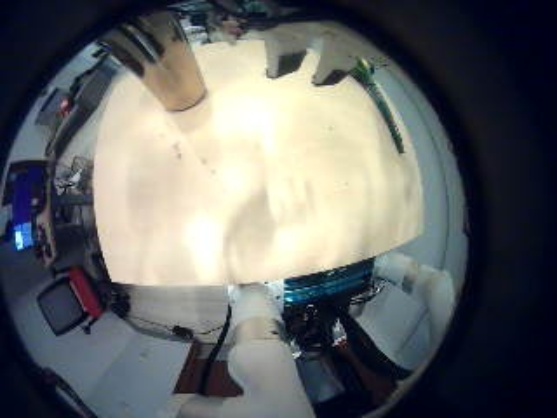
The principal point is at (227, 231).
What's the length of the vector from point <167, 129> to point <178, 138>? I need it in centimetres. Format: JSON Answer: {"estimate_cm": 4.0}
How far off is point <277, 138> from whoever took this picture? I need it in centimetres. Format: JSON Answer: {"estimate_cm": 20.5}
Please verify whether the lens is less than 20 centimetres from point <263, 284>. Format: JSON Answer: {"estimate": false}
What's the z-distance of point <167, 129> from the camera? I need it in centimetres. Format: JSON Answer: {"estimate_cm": 21.6}
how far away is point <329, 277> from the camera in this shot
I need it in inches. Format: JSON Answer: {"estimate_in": 11.9}
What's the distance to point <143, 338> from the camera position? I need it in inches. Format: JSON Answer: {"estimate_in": 49.2}
